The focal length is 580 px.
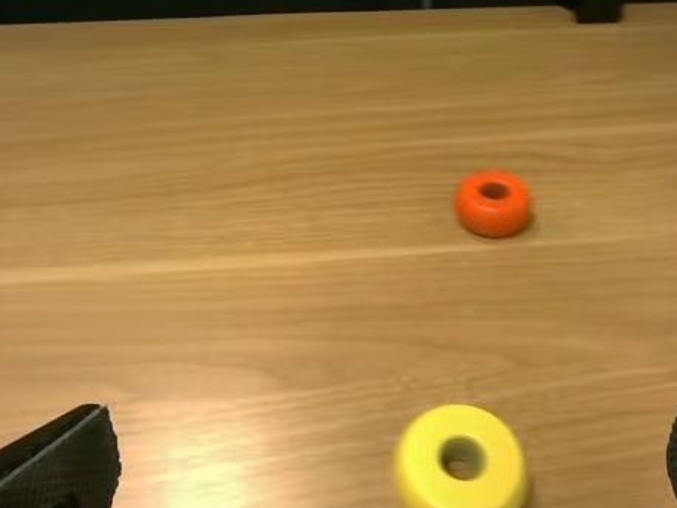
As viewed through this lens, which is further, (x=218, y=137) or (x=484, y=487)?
(x=218, y=137)

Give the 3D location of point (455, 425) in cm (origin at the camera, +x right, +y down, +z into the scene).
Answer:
(4.4, 6.4, 21.5)

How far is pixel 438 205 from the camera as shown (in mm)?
343

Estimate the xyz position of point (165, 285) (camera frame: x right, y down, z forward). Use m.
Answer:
(-0.088, 0.016, 0.306)

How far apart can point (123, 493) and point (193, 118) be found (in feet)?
0.918

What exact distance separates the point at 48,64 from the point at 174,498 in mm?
423

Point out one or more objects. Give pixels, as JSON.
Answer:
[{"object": "yellow ring", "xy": [459, 473]}]

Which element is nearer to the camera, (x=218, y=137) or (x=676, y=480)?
(x=676, y=480)

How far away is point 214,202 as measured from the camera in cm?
35.5

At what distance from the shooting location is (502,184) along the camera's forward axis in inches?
12.74

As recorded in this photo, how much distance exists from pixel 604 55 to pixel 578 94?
0.272 feet

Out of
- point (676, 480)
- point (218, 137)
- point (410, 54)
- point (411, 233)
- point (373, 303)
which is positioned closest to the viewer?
point (676, 480)

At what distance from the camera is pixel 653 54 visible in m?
0.483

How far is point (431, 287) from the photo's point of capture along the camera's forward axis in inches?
11.63

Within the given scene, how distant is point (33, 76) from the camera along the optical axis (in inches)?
19.34

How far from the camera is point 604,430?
0.757 feet

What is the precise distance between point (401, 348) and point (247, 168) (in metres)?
0.173

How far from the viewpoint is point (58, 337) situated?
285 mm
